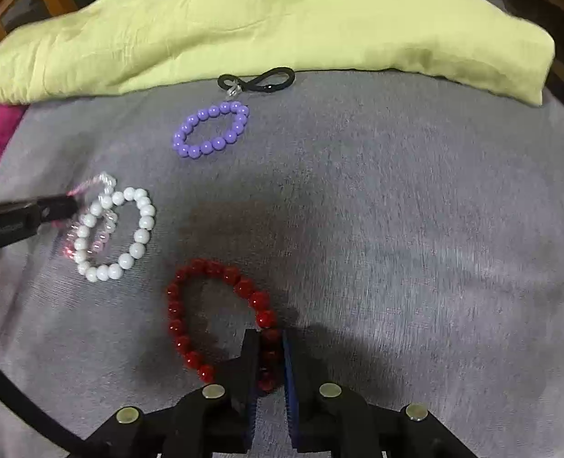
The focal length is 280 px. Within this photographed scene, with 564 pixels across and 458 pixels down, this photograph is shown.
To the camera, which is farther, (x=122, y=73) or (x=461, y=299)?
(x=122, y=73)

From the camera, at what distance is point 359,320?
120 mm

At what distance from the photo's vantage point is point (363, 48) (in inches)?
8.53

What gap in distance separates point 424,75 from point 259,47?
16.8 centimetres

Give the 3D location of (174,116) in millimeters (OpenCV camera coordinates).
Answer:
(-94, -104, 226)

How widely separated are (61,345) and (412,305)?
207 mm

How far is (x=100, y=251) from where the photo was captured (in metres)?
0.158

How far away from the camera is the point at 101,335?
127 millimetres

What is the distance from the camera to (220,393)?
0.069 m

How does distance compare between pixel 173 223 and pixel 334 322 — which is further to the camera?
pixel 173 223

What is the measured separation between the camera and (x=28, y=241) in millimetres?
180

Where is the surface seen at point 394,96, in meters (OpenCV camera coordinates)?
(0.097, -0.116, 0.209)

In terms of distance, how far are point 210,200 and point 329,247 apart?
77mm

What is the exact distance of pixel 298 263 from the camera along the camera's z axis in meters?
0.139

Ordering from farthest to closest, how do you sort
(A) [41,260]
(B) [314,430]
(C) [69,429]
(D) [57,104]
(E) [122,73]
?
(D) [57,104] > (E) [122,73] > (A) [41,260] > (C) [69,429] > (B) [314,430]

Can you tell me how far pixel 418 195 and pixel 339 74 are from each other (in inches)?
5.92

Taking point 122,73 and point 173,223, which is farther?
point 122,73

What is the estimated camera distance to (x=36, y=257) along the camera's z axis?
0.550ft

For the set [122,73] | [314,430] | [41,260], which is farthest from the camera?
[122,73]

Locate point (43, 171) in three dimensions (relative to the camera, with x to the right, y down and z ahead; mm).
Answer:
(-270, -78, 231)

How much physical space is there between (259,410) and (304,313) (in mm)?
50

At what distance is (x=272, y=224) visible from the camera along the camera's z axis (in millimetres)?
152

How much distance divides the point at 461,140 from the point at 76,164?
34.5cm
